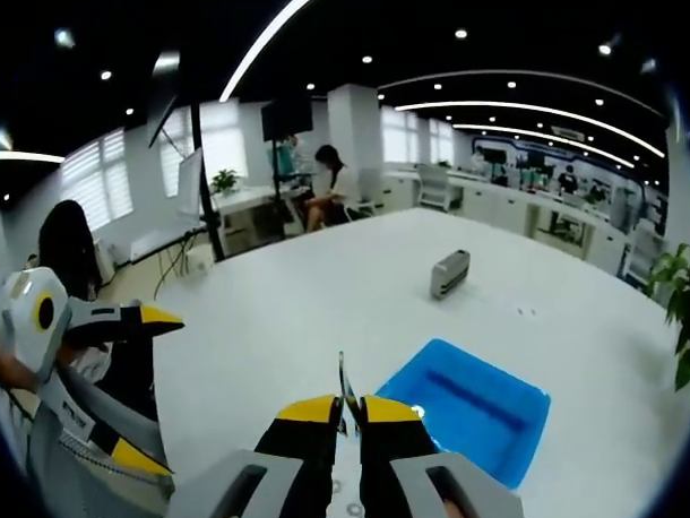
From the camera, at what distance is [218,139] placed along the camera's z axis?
3357 mm

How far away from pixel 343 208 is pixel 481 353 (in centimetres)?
200.9

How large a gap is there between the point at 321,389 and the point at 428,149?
6647 mm

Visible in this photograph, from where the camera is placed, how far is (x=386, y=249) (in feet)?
2.18

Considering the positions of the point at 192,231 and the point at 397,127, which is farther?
the point at 397,127

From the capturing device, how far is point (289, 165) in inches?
66.39

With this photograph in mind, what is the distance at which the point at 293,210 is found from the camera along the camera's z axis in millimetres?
2297

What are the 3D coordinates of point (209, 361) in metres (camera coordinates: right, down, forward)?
(-0.210, 0.153, 0.302)

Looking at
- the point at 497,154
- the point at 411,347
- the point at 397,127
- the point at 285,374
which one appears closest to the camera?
the point at 285,374

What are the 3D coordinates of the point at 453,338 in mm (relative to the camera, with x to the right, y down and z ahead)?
(167, 120, 328)

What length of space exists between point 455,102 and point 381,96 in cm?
154.2

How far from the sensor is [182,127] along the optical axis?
295.0cm

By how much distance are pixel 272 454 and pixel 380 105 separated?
586.2 cm

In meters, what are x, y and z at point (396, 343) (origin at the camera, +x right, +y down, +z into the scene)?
(0.076, 0.124, 0.333)

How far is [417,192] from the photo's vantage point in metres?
3.02

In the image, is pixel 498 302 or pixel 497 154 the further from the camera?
pixel 497 154

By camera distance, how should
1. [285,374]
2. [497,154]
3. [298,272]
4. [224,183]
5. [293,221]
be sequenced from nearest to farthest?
[285,374], [298,272], [293,221], [224,183], [497,154]

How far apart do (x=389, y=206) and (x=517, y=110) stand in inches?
159.67

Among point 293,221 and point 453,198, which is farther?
point 453,198

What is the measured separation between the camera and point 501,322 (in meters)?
0.34

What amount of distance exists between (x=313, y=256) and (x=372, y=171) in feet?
6.75

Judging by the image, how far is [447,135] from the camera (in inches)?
225.46

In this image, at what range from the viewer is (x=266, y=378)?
0.28 metres
